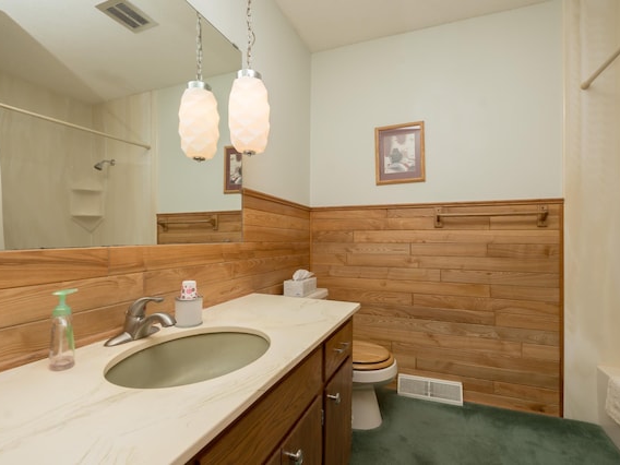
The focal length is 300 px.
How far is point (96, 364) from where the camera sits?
73 centimetres

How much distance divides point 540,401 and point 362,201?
5.59 ft

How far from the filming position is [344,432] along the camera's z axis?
1.26m

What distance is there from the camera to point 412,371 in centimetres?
209

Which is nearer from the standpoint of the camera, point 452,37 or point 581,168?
point 581,168

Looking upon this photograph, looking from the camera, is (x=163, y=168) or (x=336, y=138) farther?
(x=336, y=138)

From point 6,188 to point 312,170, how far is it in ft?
6.26

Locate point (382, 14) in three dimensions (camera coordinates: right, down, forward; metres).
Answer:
(0.50, -1.48, 2.02)

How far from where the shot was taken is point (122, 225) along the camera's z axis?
1.02 m

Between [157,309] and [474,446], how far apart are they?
67.0 inches

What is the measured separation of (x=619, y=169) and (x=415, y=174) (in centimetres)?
108

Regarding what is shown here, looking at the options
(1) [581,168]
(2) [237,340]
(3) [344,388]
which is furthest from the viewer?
(1) [581,168]

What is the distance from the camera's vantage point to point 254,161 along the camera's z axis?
1.70 m

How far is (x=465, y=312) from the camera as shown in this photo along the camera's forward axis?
1.98 m

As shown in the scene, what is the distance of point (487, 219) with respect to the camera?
1948 mm

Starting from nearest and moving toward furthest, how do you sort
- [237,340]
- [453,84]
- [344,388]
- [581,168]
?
1. [237,340]
2. [344,388]
3. [581,168]
4. [453,84]

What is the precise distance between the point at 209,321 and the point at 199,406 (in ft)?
1.89

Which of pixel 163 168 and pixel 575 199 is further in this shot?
pixel 575 199

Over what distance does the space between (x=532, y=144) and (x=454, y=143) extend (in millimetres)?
454

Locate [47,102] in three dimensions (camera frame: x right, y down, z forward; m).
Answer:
(-0.71, -0.35, 0.83)

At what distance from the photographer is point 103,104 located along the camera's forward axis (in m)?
0.97

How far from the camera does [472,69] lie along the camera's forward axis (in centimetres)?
201

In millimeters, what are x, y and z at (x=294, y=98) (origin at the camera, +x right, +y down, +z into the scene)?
(-112, -968, 2170)
